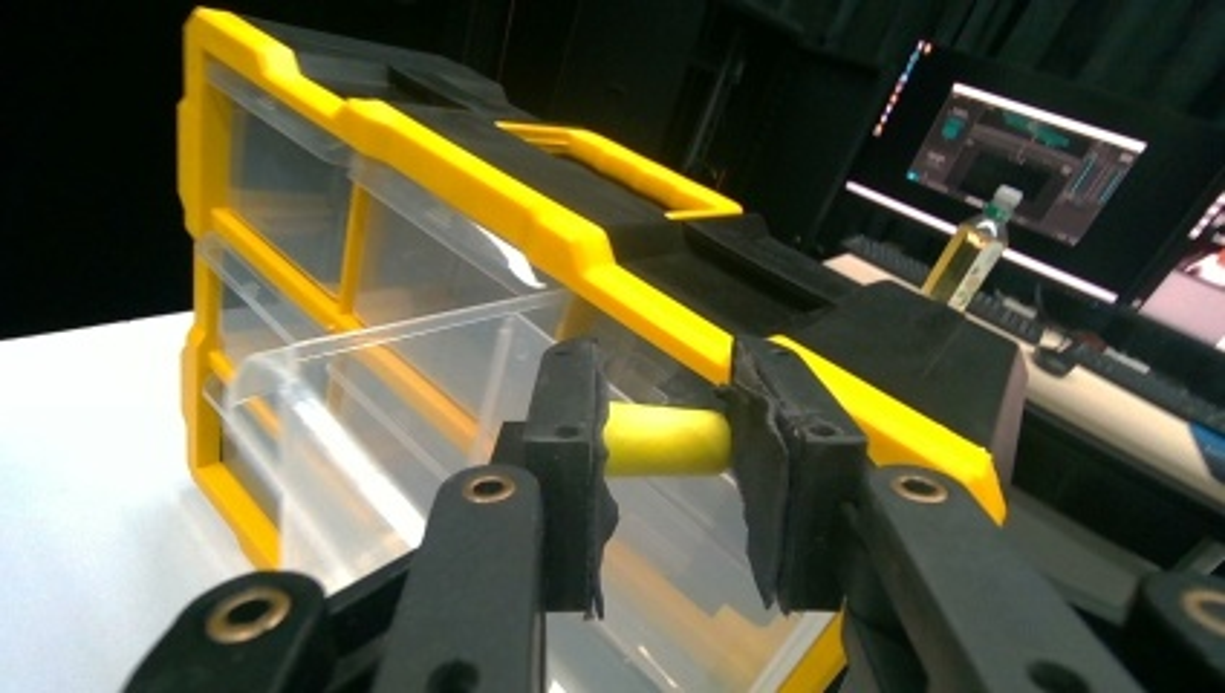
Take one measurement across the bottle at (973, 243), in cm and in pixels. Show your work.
Real size ≈ 9.1 cm
Edges: (954, 231), (998, 259)
Size in pixels = √((998 - 954)² + (259 - 231)²) = 52 px
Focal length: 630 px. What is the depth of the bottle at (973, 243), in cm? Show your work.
Depth = focal length · real size / size in pixels = 630 · 9.1 / 52 = 110.2 cm
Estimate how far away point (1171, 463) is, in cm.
91.3
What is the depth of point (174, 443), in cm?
46.4
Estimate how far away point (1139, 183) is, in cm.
119.6
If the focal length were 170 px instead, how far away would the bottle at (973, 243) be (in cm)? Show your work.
Depth = focal length · real size / size in pixels = 170 · 9.1 / 52 = 29.8 cm
